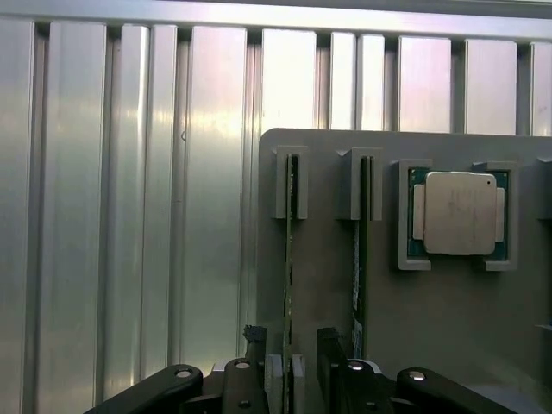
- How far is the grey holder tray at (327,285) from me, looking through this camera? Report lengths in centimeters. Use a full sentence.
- The distance from the camera to the grey holder tray at (327,285) is 18.5 cm.
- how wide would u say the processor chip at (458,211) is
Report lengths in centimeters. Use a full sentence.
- The width across the processor chip at (458,211) works out to 5.2 cm.
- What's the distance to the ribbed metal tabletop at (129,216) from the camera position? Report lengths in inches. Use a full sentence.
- In camera coordinates, the ribbed metal tabletop at (129,216) has a depth of 7.5 in.
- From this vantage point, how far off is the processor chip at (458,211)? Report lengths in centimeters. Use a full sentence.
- The depth of the processor chip at (458,211) is 17.5 cm.
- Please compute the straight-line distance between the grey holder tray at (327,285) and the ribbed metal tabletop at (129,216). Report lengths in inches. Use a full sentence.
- Measured point to point, the grey holder tray at (327,285) and the ribbed metal tabletop at (129,216) are 4.6 in apart.
